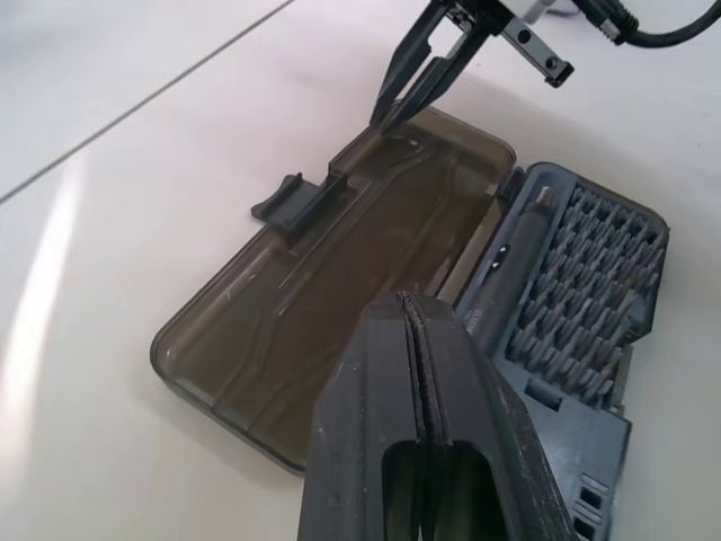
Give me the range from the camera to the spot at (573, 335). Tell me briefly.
Approximately 18.7 centimeters.
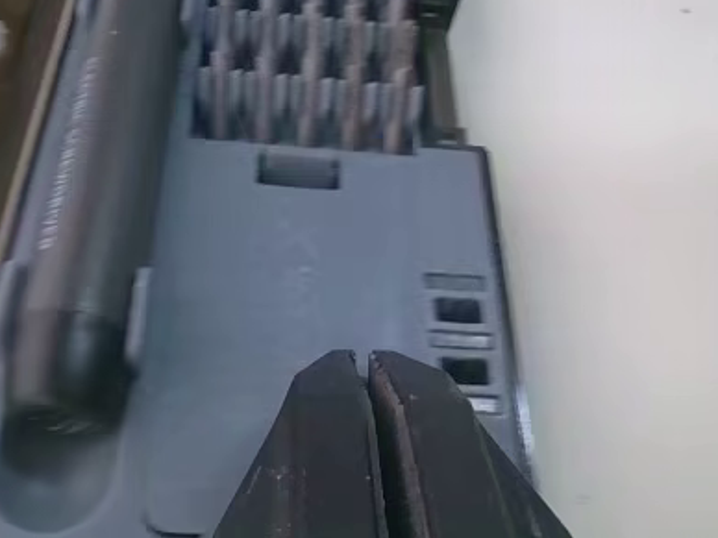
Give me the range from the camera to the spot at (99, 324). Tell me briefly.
Approximately 9.3 centimeters.
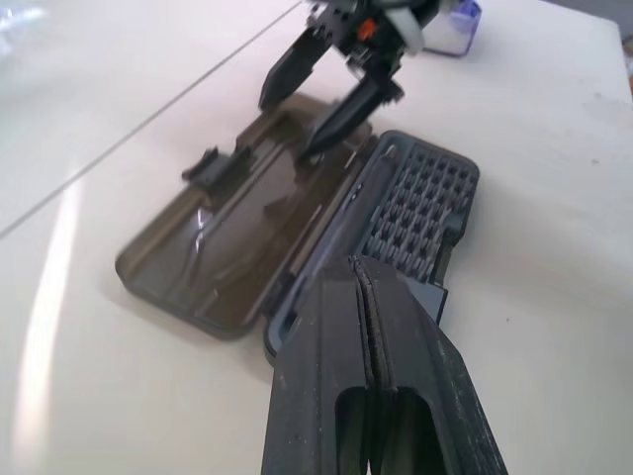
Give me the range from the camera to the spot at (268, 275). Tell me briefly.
Approximately 21.8 centimeters.
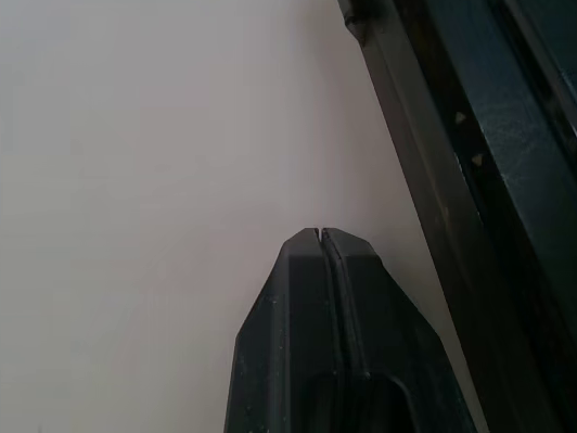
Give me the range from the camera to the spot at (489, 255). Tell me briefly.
Approximately 7.1 centimeters.
